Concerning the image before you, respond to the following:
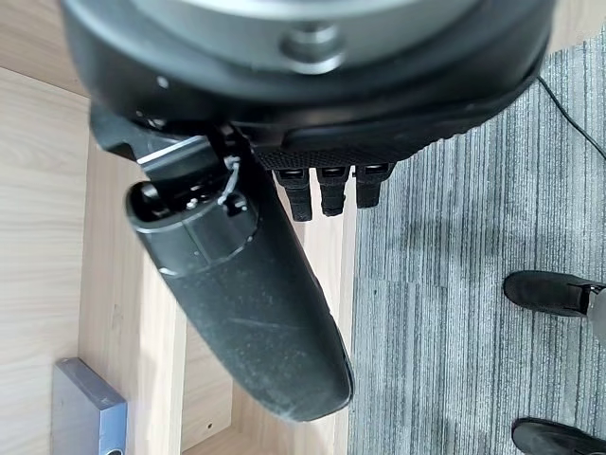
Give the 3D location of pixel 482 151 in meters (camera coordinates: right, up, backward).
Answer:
(0.369, 0.173, -0.580)

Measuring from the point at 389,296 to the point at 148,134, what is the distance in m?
0.673

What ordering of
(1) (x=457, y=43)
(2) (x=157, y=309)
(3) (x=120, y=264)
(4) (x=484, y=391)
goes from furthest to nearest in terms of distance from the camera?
1. (4) (x=484, y=391)
2. (3) (x=120, y=264)
3. (2) (x=157, y=309)
4. (1) (x=457, y=43)

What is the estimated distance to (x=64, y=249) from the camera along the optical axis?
1.724 feet

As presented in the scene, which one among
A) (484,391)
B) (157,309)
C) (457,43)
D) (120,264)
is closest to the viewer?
(457,43)

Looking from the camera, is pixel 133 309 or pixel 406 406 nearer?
pixel 133 309

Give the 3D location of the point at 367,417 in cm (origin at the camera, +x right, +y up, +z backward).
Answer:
(16.4, -42.4, -68.3)

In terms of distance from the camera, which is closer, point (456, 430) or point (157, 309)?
point (157, 309)

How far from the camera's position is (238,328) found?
75 millimetres

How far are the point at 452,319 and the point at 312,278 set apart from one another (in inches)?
24.12

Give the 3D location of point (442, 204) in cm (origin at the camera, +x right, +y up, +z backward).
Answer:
(30.6, 7.0, -61.4)

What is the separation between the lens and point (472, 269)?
577 mm

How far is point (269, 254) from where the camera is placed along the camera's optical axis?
2.89 inches

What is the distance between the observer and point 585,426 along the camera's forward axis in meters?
0.467

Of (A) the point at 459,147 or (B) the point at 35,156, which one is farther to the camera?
(A) the point at 459,147

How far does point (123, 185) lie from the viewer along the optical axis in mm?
450

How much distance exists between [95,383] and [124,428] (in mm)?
94

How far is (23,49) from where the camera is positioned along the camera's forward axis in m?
0.393

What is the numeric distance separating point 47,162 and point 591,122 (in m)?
0.937

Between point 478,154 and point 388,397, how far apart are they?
0.561 meters

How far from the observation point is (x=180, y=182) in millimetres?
66

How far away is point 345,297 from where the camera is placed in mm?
687

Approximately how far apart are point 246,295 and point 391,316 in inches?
25.89
